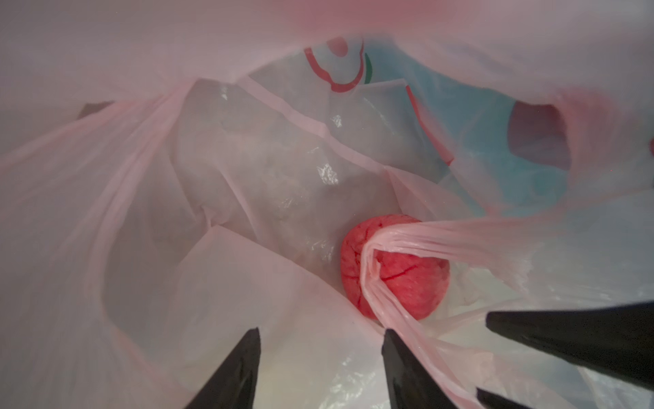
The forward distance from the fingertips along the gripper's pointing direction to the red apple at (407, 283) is 3.7 cm.
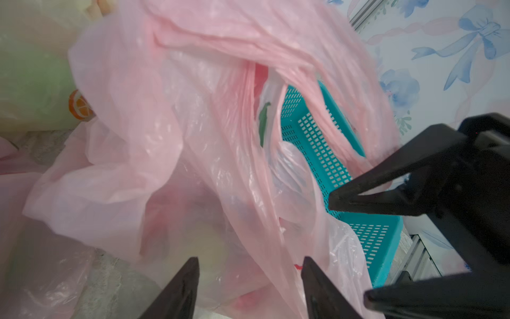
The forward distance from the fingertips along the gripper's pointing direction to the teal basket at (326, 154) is 34.4 cm.
